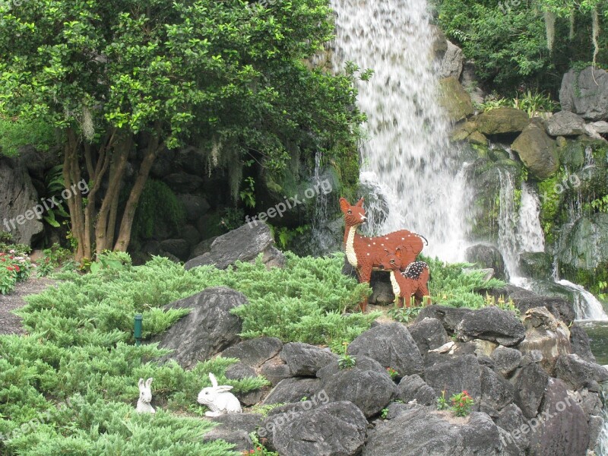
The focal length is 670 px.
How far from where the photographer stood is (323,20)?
43.5 feet

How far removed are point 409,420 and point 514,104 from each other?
16.4 metres

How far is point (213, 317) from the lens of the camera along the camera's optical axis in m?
8.09

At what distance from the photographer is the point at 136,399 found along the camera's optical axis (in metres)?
6.89

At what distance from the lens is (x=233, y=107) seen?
12625 mm

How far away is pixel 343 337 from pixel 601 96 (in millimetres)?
14906

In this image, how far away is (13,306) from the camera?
10.1m

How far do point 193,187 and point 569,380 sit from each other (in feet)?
31.7

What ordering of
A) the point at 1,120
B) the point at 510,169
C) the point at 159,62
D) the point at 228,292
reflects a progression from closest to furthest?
the point at 228,292 < the point at 159,62 < the point at 1,120 < the point at 510,169

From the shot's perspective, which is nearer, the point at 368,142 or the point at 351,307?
the point at 351,307

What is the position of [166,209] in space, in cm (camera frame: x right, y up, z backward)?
(-300, 41, -1473)

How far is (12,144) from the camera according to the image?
13.2 metres

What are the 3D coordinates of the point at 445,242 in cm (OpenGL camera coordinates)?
(376, -39, -1788)

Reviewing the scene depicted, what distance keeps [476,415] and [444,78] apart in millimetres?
16227

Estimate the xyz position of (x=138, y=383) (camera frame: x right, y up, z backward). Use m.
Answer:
(-1.66, -1.56, -6.75)

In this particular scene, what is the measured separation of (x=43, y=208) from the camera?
46.4 feet

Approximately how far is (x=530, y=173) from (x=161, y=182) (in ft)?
32.5

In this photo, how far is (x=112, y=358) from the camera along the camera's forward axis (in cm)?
734

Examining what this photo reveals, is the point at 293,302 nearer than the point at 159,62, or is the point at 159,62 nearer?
the point at 293,302

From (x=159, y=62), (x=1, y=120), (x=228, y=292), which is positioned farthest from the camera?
(x=1, y=120)

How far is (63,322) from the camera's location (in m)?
8.22

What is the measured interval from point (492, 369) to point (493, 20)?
1645 centimetres

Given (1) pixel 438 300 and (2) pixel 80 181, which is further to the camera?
(2) pixel 80 181
